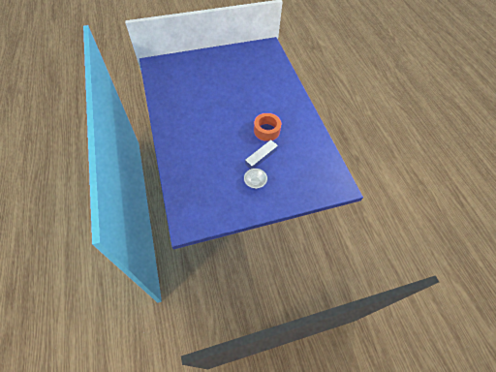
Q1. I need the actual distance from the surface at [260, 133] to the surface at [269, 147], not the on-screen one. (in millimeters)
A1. 79

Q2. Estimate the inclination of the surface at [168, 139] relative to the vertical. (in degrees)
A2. 90

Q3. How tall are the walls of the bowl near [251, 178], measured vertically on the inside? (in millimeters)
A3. 20

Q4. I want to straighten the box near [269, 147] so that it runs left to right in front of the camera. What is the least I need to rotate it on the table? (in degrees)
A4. 44

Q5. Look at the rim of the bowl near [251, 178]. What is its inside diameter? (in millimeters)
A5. 78

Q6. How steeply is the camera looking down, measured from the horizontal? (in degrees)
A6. 59

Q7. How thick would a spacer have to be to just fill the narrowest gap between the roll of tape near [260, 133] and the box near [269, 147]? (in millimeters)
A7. 21

